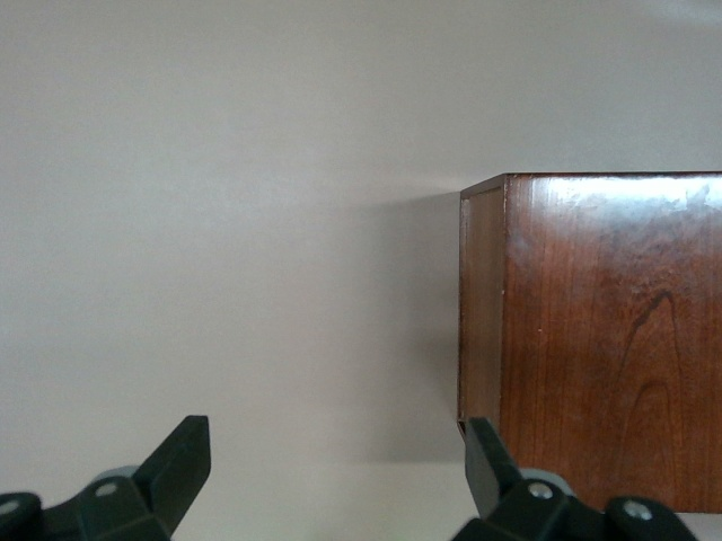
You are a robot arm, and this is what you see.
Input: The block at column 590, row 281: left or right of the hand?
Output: right
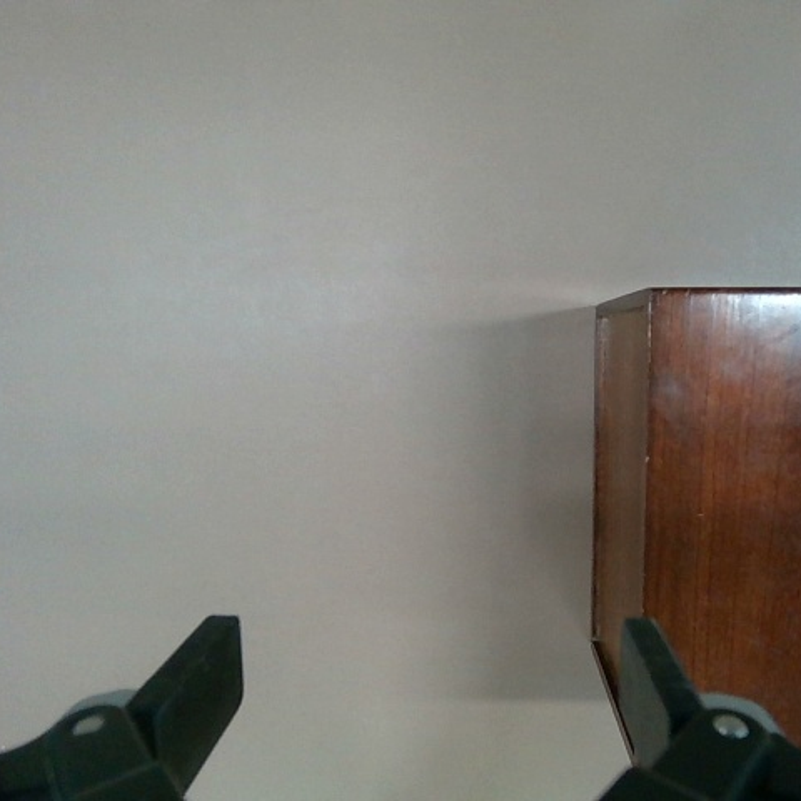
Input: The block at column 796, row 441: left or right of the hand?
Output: right
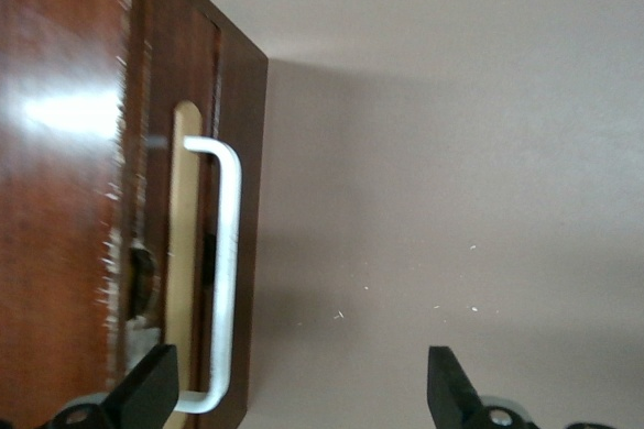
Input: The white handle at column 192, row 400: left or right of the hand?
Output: left
